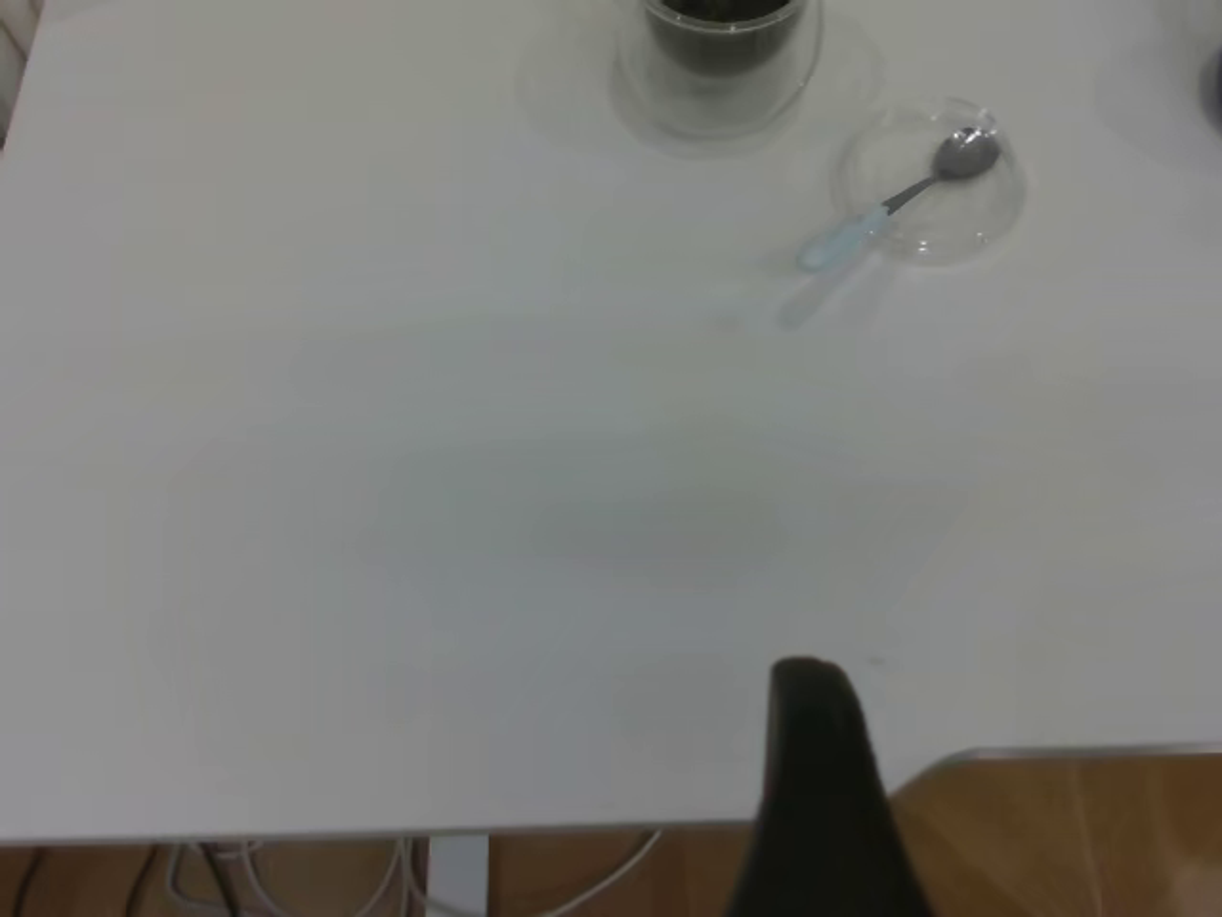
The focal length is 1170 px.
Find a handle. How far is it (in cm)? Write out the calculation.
Position in the image: (837, 247)
Edges: (804, 266), (888, 213)
Size in pixels = √((888 − 804)² + (266 − 213)²) = 99 px
True size ≈ 5.0 cm
Depth = focal length × true size / size in pixels = 1170 × 5.0 / 99 = 59.1 cm
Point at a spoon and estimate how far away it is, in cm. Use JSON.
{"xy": [969, 151], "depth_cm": 57.1}
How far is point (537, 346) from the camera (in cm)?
53.7
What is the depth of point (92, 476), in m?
0.513
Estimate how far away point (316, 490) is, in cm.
50.7
